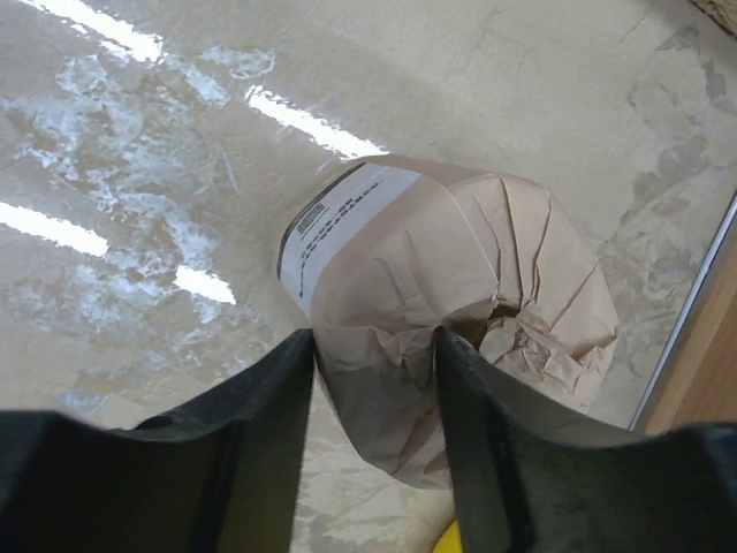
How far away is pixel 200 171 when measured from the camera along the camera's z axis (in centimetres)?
21.5

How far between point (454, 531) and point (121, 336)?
0.23 metres

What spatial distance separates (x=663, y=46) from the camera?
0.26 metres

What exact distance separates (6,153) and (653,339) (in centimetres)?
38.4

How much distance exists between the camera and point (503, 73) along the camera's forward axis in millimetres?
237

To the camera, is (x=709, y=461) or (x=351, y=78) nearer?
(x=709, y=461)

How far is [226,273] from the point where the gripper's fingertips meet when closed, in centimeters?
11.3

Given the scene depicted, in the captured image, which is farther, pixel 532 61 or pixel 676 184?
pixel 676 184

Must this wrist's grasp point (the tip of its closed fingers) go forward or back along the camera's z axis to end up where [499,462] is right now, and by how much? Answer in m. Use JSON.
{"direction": "back", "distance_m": 0.077}

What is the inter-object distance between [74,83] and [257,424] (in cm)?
19.2

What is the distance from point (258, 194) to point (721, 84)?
28.2cm

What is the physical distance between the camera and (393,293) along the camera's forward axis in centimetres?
13.4

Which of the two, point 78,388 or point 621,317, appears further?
point 621,317

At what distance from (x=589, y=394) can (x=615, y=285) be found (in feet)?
0.54

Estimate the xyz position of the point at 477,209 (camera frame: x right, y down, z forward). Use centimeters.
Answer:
(3.0, -2.3, 13.7)

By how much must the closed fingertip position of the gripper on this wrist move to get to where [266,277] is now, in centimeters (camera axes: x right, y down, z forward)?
(-5.6, -2.1, 8.6)

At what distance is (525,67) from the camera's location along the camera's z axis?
23.9 centimetres

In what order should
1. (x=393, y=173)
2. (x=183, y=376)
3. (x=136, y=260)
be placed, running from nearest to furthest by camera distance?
(x=393, y=173)
(x=136, y=260)
(x=183, y=376)

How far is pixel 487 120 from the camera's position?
0.24 m

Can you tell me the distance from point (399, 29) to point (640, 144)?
6.34 inches

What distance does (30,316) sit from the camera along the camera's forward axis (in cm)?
21.3

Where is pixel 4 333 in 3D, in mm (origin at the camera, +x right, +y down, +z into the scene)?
(-177, 24, 212)

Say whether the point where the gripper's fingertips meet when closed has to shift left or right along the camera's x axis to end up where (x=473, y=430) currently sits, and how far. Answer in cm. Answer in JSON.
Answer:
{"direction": "right", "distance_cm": 2.1}

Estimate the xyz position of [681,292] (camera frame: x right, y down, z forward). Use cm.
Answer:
(20.8, 0.6, 30.8)

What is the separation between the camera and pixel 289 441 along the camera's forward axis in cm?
10.9

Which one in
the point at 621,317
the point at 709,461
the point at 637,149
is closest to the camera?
the point at 709,461

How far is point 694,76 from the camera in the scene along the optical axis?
266mm
